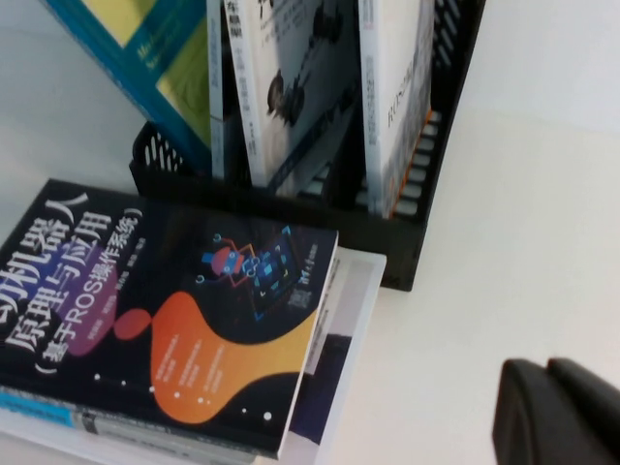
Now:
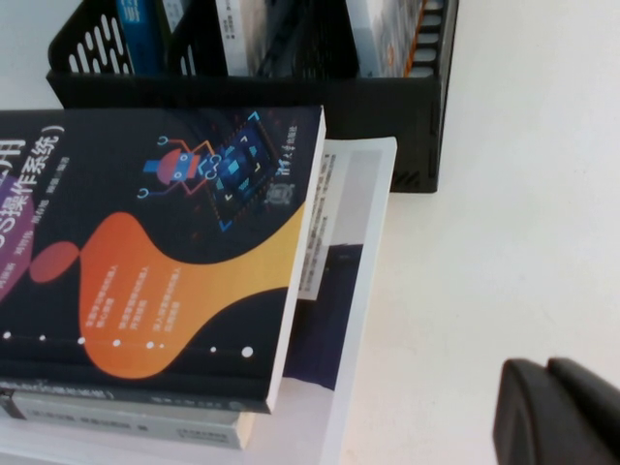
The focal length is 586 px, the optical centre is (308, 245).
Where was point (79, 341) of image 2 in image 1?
[150, 389]
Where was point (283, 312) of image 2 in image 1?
[294, 391]
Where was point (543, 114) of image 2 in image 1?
[499, 243]
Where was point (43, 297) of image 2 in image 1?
[124, 351]
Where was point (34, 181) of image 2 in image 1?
[117, 254]
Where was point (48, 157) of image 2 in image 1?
[129, 236]
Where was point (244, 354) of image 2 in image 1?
[265, 417]
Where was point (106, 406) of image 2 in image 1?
[162, 437]
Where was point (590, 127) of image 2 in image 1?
[531, 261]
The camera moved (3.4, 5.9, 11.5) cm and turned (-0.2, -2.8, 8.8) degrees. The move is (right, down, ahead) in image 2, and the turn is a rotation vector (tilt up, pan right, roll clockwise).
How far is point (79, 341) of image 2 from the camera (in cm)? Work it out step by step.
In image 1: (150, 389)
Lens distortion: small
Without the rotation = (150, 389) rotated by (0.2, 2.8, -8.8) degrees = (204, 405)
Parallax in x = 204 - 79 = 125 px
Pixels from centre = 204 - 308 = -104 px
Depth = (focal length * move right - pixels from centre * move ahead) / parallax = (586 * 3.4 - (-104) * 11.5) / 125 = (1992.4 - (-1196)) / 125 = 3188.4 / 125 = 25.5 cm
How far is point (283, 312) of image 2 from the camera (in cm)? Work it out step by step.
In image 1: (294, 391)
Lens distortion: small
Without the rotation = (294, 391) rotated by (0.2, 2.8, -8.8) degrees = (345, 387)
Parallax in y = 387 - 312 = 75 px
Pixels from centre = 387 - 245 = 142 px
Depth = (focal length * move down - pixels from centre * move ahead) / parallax = (586 * 5.9 - 142 * 11.5) / 75 = (3457.4 - 1633) / 75 = 1824.4 / 75 = 24.3 cm
